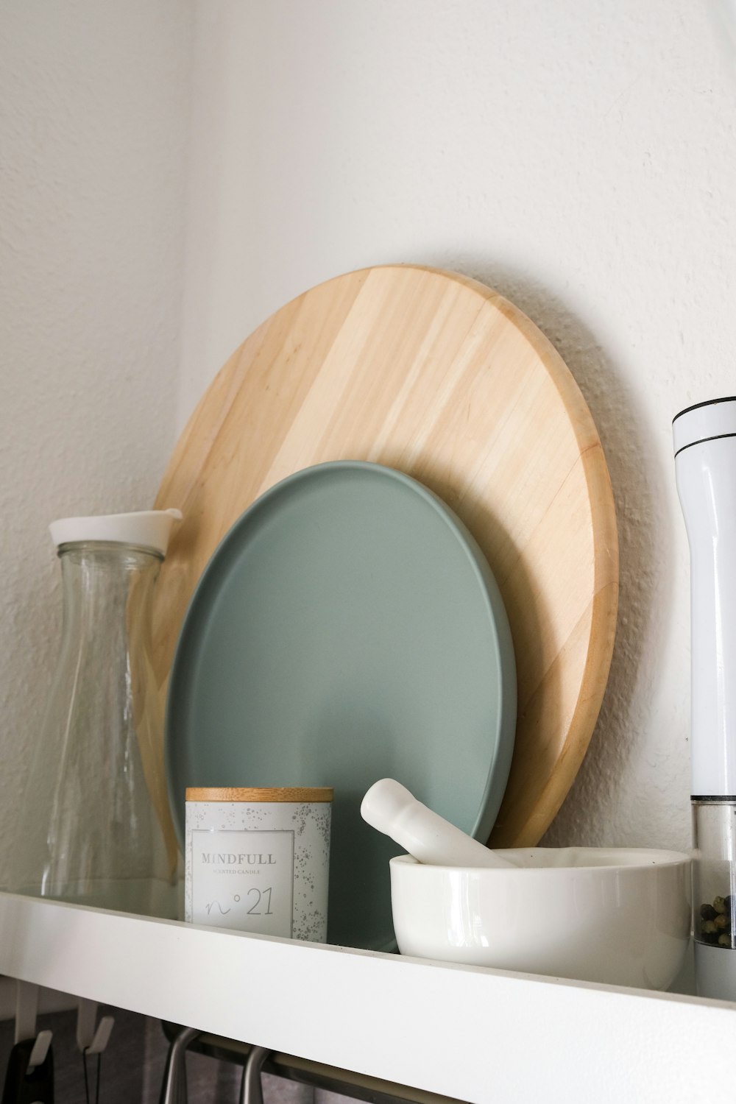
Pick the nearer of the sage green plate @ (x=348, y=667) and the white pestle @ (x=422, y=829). The white pestle is closer.
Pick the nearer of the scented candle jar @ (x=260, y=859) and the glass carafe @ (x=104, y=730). The scented candle jar is closer.
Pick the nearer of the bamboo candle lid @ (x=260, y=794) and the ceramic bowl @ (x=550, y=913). The ceramic bowl is closer.
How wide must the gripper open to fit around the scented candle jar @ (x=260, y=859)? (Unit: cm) Best guess: 9.2 cm.
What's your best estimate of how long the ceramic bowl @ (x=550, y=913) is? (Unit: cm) It comes to about 13.2 cm.
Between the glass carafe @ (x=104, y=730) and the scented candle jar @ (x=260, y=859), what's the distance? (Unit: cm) 21.3 cm
